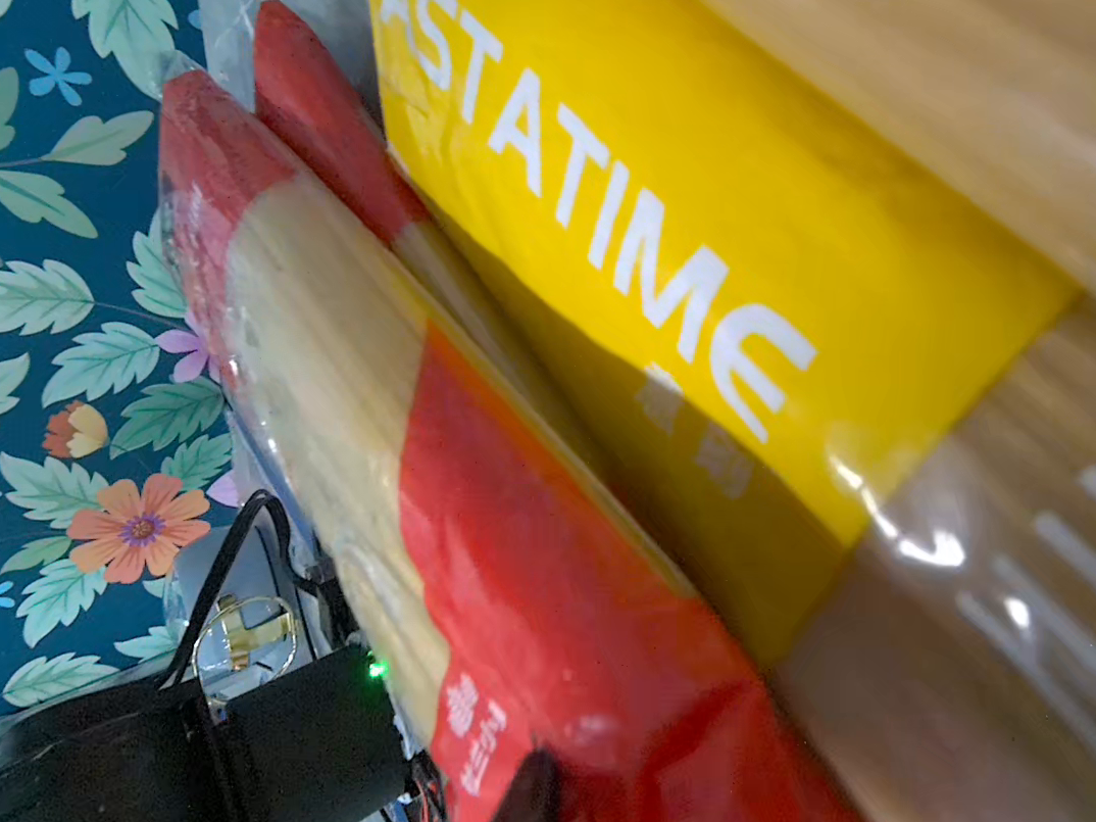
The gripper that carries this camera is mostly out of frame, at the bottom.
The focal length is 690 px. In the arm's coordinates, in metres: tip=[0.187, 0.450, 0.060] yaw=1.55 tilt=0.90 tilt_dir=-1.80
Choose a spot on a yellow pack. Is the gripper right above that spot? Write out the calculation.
Yellow pack: pixel (768, 301)
Going straight down, the gripper lands at: (737, 706)
Gap right in the image ≈ 0.003 m
Gap up in the image ≈ 0.060 m
Image right, in the arm's axes = (cos(yaw), sin(yaw)) = (cos(1.55), sin(1.55)) = (0.021, 1.000)
Image up, in the arm's axes = (-sin(yaw), cos(yaw)) = (-1.000, 0.021)
Move = gap right × image right + gap up × image up = 0.003 × (0.021, 1.000) + 0.060 × (-1.000, 0.021) = (-0.060, 0.004) m
New position = tip + move = (0.187, 0.450) + (-0.060, 0.004) = (0.127, 0.454) m
Length of the move = √((-0.060)² + 0.004²) = 0.060 m
Lined up (within 0.02 m)? 0.060 ≥ 0.02, so no
